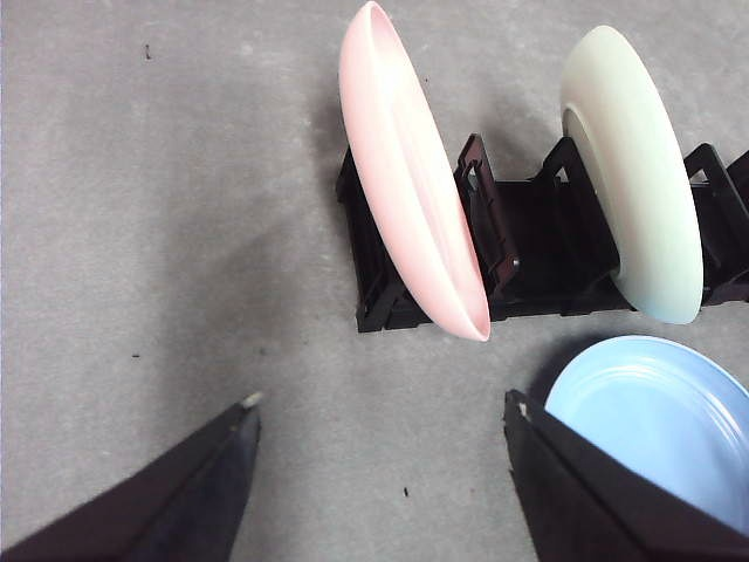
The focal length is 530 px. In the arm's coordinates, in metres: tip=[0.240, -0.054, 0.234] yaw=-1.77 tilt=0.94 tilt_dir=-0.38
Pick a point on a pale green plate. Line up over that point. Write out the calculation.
Pale green plate: at (638, 176)
Going straight down, the gripper lands at: (300, 530)
Offset right in the picture ≈ 0.144 m
Offset up in the picture ≈ 0.147 m
Picture right, in the arm's axes = (cos(yaw), sin(yaw)) = (cos(-1.77), sin(-1.77)) = (-0.198, -0.980)
Picture up, in the arm's axes = (-sin(yaw), cos(yaw)) = (0.980, -0.198)
Move = offset right × picture right + offset up × picture up = 0.144 × (-0.198, -0.980) + 0.147 × (0.980, -0.198) = (0.116, -0.170) m
New position = tip + move = (0.240, -0.054) + (0.116, -0.170) = (0.356, -0.224) m
Distance to move = √(0.116² + (-0.170)²) = 0.206 m
Already lined up (within 0.02 m)? 0.206 ≥ 0.02, so no
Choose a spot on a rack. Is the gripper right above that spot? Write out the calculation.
Rack: at (538, 233)
Going straight down, the gripper lands at: (300, 530)
Offset right in the picture ≈ 0.169 m
Offset up in the picture ≈ 0.215 m
Picture right, in the arm's axes = (cos(yaw), sin(yaw)) = (cos(-1.77), sin(-1.77)) = (-0.198, -0.980)
Picture up, in the arm's axes = (-sin(yaw), cos(yaw)) = (0.980, -0.198)
Move = offset right × picture right + offset up × picture up = 0.169 × (-0.198, -0.980) + 0.215 × (0.980, -0.198) = (0.177, -0.208) m
New position = tip + move = (0.240, -0.054) + (0.177, -0.208) = (0.417, -0.262) m
Distance to move = √(0.177² + (-0.208)²) = 0.273 m
Lined up (within 0.02 m)? 0.273 ≥ 0.02, so no
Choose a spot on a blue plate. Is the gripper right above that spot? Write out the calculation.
Blue plate: at (655, 411)
Going straight down, the gripper lands at: (300, 530)
Offset right in the picture ≈ 0.247 m
Offset up in the picture ≈ 0.082 m
Picture right, in the arm's axes = (cos(yaw), sin(yaw)) = (cos(-1.77), sin(-1.77)) = (-0.198, -0.980)
Picture up, in the arm's axes = (-sin(yaw), cos(yaw)) = (0.980, -0.198)
Move = offset right × picture right + offset up × picture up = 0.247 × (-0.198, -0.980) + 0.082 × (0.980, -0.198) = (0.031, -0.258) m
New position = tip + move = (0.240, -0.054) + (0.031, -0.258) = (0.271, -0.312) m
Distance to move = √(0.031² + (-0.258)²) = 0.260 m
Lined up (within 0.02 m)? 0.260 ≥ 0.02, so no
